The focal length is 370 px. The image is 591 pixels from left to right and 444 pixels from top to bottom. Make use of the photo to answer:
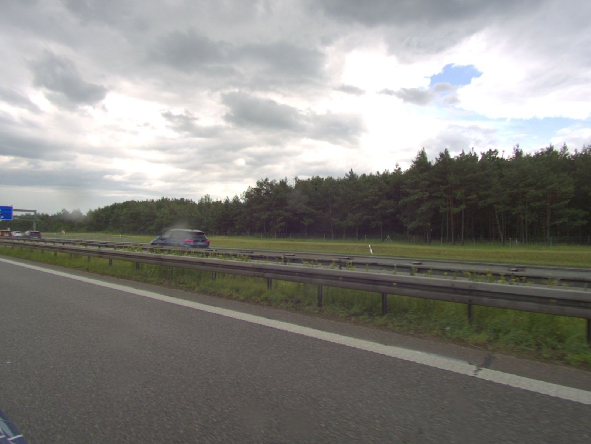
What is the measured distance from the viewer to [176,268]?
10.7m

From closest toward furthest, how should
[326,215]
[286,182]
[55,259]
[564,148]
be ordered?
[55,259] → [564,148] → [326,215] → [286,182]

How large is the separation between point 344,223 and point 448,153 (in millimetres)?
16607

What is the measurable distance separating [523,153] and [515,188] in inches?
197

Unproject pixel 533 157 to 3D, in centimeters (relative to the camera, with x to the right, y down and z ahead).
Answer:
(3227, -855, 5172)

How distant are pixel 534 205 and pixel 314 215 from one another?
28832mm

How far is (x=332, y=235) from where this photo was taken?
61.5 meters

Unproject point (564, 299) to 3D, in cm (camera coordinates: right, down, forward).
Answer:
(315, 88, 448)

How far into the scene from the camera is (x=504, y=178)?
4843 centimetres

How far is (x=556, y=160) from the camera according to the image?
43996mm

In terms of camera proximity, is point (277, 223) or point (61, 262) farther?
point (277, 223)

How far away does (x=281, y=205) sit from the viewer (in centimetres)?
6899

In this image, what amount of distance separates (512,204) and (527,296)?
48.1 metres

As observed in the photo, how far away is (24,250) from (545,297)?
2344cm

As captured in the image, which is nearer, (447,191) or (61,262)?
(61,262)

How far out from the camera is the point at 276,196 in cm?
6711

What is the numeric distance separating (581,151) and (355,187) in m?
28.5

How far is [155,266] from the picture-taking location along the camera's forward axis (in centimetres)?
1184

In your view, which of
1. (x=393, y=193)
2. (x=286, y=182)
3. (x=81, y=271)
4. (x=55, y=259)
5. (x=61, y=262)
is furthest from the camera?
(x=286, y=182)

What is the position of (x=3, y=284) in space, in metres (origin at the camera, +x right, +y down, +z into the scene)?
(-7.51, 1.56, 9.14)

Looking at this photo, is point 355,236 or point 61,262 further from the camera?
point 355,236

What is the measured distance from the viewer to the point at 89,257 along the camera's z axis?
1618 cm

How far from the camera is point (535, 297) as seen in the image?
182 inches
